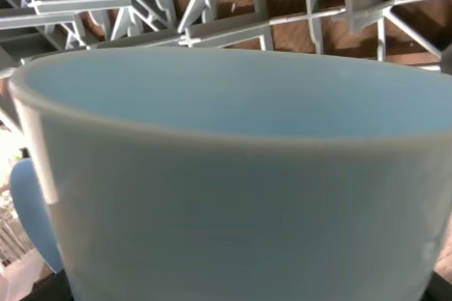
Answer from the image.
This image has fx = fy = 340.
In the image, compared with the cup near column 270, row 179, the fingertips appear lower.
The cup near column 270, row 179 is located 6.2 centimeters from the end effector's fingertips.
